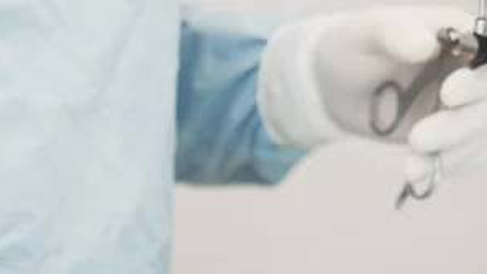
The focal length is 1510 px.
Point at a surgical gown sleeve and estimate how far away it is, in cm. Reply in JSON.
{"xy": [225, 102], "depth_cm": 111.6}
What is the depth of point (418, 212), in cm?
124.0
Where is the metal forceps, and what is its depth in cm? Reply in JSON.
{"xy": [400, 110], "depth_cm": 108.5}
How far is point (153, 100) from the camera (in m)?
0.971
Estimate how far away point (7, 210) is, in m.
0.872
